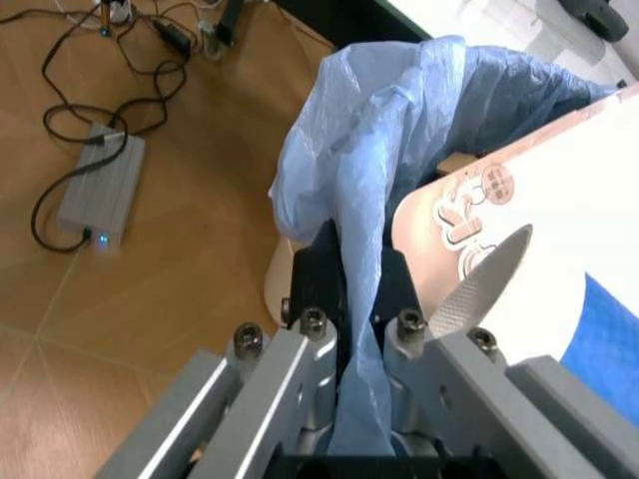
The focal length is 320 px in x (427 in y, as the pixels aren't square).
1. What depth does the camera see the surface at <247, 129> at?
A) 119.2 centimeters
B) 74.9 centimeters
A
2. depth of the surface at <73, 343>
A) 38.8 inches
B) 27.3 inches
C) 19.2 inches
B
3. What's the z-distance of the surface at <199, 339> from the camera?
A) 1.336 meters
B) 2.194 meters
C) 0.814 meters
C
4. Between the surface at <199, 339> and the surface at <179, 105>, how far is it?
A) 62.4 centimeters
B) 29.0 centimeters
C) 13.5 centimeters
A
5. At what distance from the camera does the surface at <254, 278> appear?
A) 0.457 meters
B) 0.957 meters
B
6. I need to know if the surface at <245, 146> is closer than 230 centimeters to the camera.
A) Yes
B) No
A
